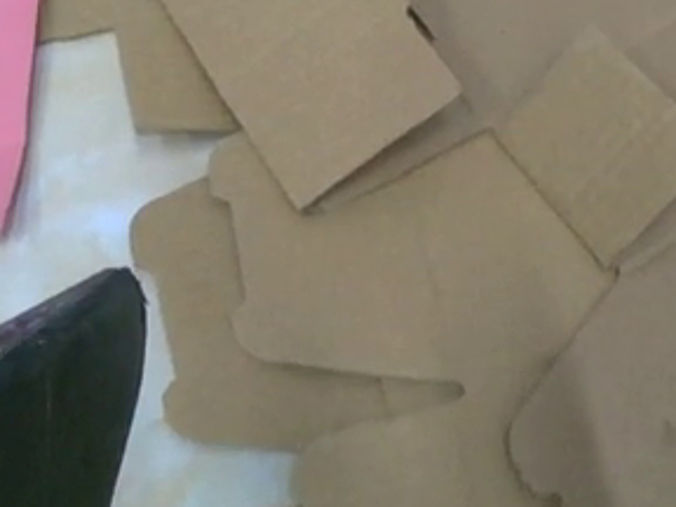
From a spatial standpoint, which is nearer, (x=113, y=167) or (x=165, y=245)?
(x=165, y=245)

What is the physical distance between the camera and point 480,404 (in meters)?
0.226

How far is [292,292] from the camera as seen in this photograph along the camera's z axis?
238mm

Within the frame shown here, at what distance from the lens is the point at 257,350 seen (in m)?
0.233

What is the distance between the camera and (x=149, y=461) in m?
0.237

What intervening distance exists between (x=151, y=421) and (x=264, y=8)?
0.105 metres

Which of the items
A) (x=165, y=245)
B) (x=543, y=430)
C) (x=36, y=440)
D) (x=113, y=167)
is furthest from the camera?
(x=113, y=167)

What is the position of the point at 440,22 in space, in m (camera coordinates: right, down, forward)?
(0.028, -0.062, 0.269)

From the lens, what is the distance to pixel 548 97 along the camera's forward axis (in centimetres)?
24.6

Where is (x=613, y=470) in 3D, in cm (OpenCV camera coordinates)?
(5.9, 4.6, 21.6)

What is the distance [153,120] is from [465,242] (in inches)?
3.40

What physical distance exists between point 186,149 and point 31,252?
45 mm

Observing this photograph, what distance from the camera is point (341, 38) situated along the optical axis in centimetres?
25.4

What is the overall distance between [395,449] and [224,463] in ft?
0.128

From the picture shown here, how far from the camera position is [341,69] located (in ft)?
0.825

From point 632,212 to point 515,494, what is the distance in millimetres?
70

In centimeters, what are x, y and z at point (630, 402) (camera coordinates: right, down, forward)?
(6.5, 3.3, 22.1)

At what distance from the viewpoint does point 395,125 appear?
0.243 metres

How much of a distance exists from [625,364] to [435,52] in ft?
0.314

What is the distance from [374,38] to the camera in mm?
252

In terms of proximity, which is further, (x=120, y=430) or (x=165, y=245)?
(x=165, y=245)

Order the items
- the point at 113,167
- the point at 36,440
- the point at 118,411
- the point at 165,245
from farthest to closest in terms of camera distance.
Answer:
1. the point at 113,167
2. the point at 165,245
3. the point at 118,411
4. the point at 36,440

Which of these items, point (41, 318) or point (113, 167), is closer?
point (41, 318)
